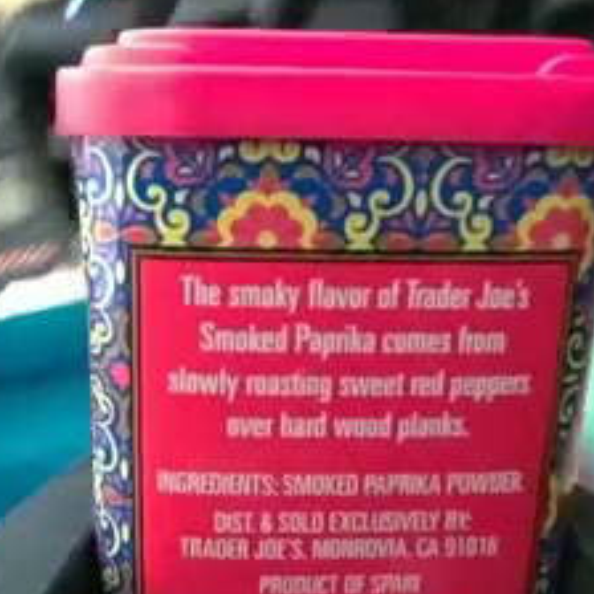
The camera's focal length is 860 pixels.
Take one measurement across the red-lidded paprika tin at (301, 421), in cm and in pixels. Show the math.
Actual size: about 4.0 cm
Endpoints: (94, 421), (576, 421)
Size in pixels = 576 - 94 = 482 px
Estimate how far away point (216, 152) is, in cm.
6.2
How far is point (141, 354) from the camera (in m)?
0.07
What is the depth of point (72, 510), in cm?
8.4
